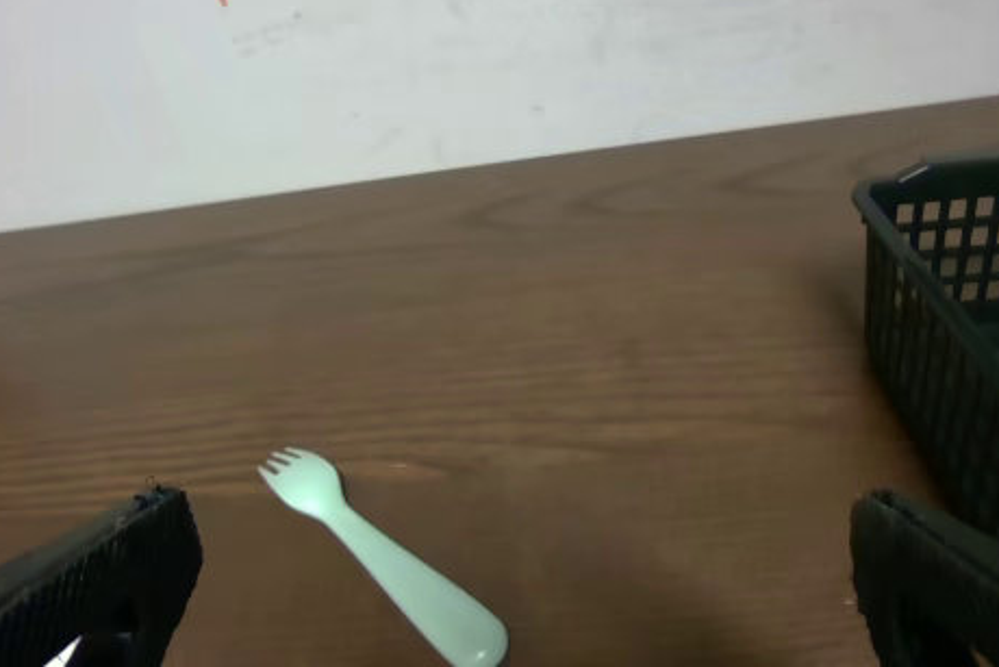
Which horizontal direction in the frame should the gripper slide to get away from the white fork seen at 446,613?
Right
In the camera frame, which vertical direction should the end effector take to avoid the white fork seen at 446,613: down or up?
Up
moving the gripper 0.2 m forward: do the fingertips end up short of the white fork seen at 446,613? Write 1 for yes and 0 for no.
0
